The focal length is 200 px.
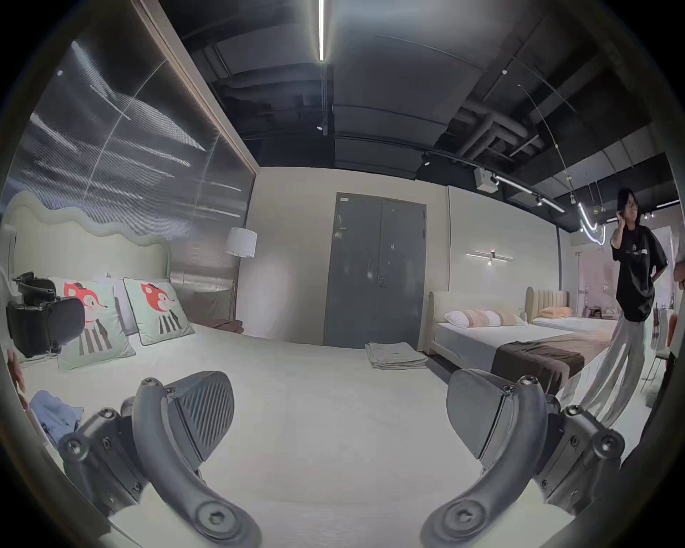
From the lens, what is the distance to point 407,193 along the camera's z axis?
3.030 meters

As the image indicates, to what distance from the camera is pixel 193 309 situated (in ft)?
5.838

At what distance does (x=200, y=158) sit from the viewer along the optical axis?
1.554 metres

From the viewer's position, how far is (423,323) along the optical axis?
2910mm

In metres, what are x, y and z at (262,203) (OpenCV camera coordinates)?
(-1.270, -1.133, 2.946)

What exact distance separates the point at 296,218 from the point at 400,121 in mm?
1986

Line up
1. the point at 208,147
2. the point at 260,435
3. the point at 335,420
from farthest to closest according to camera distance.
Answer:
the point at 208,147
the point at 335,420
the point at 260,435

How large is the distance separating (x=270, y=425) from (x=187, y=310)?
1.846 metres

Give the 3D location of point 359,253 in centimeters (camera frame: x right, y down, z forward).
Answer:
(24.8, -31.6, 294.8)

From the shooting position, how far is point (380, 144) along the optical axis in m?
2.318

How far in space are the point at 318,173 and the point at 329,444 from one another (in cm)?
334.9

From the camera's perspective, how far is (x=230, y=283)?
2.563 m

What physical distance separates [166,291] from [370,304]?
249.7cm

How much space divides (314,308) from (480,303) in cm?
258.6

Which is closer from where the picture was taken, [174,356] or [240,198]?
[174,356]

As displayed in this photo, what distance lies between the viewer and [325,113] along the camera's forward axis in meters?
1.738

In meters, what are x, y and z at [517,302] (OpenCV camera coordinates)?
(3.359, 0.531, 2.919)

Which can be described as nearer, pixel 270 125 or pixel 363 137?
pixel 363 137

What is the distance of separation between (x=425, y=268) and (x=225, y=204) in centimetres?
301.4

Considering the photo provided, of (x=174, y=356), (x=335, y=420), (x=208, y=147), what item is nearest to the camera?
(x=335, y=420)

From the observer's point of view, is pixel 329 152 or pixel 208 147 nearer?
pixel 208 147

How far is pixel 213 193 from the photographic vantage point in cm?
195.7

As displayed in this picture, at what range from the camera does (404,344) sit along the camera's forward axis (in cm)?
128.0
